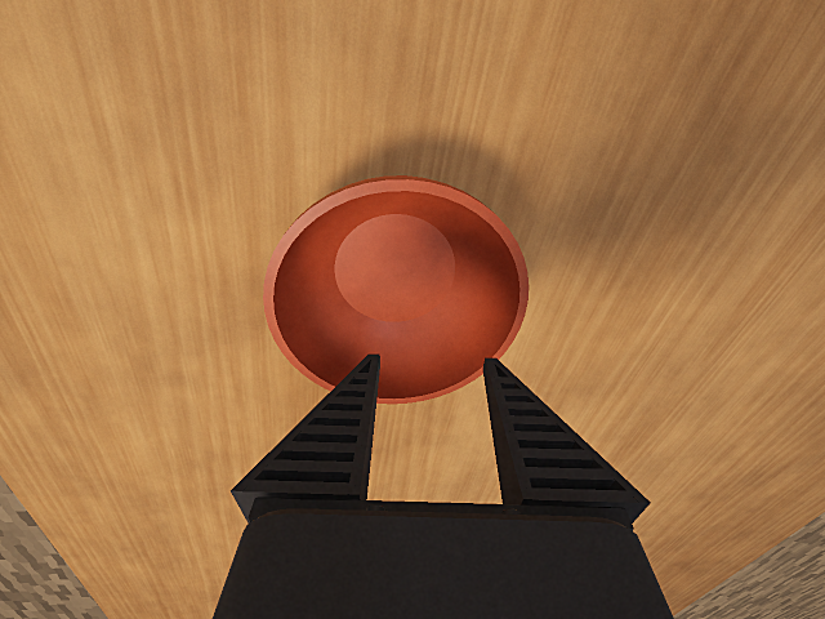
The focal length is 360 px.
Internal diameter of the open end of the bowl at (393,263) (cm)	13
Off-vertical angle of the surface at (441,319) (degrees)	47
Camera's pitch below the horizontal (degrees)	56
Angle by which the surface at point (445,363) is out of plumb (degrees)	21
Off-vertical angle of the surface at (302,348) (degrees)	9
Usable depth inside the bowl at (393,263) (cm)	5
